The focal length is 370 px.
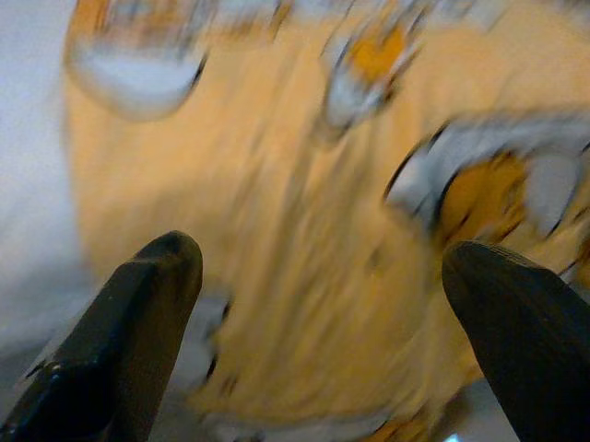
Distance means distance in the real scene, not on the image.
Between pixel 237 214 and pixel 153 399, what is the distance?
0.261 metres

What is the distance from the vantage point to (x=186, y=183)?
0.323m

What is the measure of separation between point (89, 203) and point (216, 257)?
11.4 centimetres

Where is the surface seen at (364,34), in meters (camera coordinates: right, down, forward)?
(0.079, -0.205, 0.419)

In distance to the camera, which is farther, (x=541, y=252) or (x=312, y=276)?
(x=541, y=252)

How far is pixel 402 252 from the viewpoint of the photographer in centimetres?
38.6

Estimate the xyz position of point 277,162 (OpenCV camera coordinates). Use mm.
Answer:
(-15, -49, 342)

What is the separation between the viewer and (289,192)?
342 millimetres

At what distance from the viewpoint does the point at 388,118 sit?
0.377 m

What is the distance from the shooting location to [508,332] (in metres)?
0.075

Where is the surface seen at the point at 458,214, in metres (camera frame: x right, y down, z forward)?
(0.178, -0.003, 0.406)

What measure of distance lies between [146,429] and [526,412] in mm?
73

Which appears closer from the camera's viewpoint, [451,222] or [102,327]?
[102,327]

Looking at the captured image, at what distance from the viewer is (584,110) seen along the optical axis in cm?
41.0

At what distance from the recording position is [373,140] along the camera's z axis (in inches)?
14.47

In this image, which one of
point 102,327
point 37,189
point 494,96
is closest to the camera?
point 102,327

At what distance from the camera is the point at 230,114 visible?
355 mm

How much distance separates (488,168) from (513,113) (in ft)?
0.214

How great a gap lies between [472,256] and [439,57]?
36.5 centimetres

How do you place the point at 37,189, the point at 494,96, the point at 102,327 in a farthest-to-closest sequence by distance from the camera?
the point at 494,96 → the point at 37,189 → the point at 102,327

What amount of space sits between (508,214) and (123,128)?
0.417 meters

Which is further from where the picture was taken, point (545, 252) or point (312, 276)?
point (545, 252)

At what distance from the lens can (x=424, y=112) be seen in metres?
0.381
